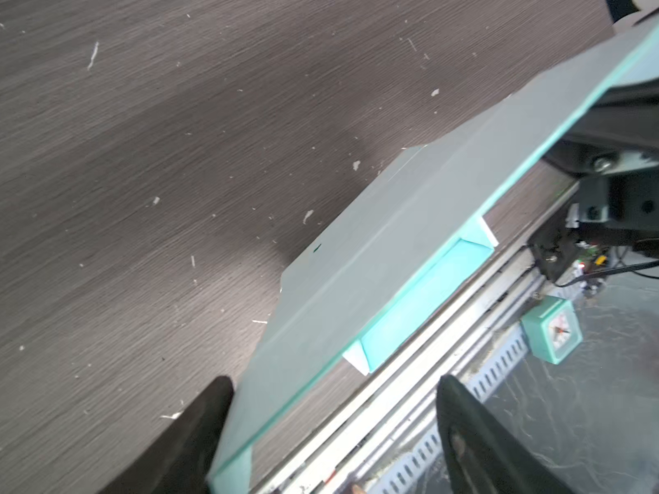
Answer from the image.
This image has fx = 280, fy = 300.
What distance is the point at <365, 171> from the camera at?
11.8 inches
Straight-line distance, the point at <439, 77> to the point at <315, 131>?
6.9 inches
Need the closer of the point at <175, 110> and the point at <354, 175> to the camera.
the point at <175, 110>
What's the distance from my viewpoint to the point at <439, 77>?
12.9 inches
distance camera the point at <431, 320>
13.1 inches
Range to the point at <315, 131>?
11.1 inches
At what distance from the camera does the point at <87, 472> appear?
8.9 inches
